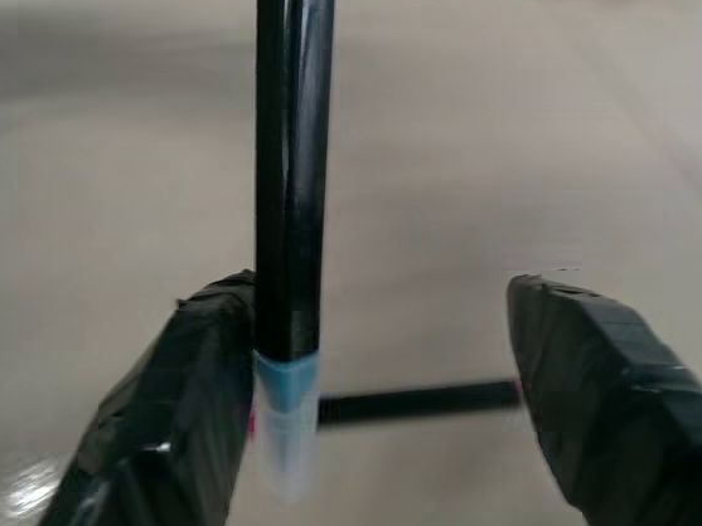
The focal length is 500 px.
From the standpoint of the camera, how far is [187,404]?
6.1 cm

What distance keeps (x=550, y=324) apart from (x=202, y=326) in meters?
0.057

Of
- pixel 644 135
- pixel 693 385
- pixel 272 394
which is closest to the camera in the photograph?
pixel 693 385

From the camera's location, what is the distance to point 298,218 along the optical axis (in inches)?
2.98

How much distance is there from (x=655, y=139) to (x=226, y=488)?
0.907ft

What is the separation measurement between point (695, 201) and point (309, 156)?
0.781 feet

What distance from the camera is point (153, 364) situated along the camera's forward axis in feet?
0.219

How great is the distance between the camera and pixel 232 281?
0.099 meters

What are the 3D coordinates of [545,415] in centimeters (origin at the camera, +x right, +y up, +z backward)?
(3.3, -2.6, -8.5)

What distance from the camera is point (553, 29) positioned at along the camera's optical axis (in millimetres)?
307

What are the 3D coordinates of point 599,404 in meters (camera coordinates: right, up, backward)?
(0.033, -0.019, -0.068)

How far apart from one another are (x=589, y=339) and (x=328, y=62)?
0.056 m

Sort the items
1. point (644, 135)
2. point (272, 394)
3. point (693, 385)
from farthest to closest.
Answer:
point (644, 135), point (272, 394), point (693, 385)

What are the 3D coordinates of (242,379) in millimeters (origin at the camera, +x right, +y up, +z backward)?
(-18, -20, -85)

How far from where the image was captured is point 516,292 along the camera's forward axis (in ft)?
0.331

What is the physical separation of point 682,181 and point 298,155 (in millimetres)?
244

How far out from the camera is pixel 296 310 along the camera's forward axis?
8.0 centimetres

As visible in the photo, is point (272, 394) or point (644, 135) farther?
point (644, 135)

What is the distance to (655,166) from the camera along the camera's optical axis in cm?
25.1

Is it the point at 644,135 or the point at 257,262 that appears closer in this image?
the point at 257,262

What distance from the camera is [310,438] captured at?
10.0 cm

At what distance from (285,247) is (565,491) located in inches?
2.24
